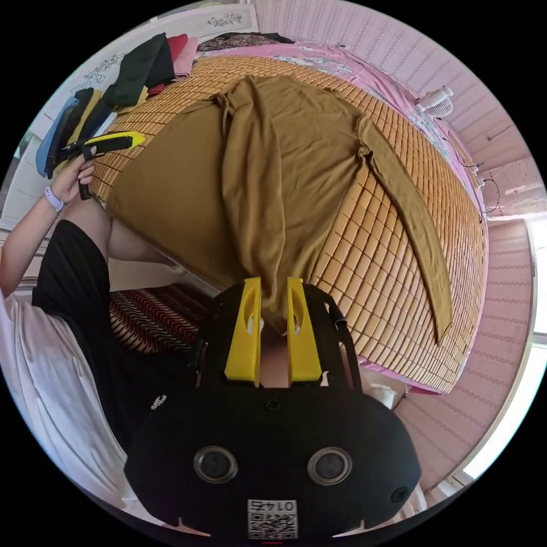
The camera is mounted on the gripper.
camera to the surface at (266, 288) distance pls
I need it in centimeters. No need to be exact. about 23 cm
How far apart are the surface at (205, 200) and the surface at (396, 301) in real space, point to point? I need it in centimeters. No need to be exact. about 39 cm
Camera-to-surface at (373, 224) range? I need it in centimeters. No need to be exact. about 25 cm
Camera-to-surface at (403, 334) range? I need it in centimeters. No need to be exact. about 25 cm
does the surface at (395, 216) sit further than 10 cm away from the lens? yes
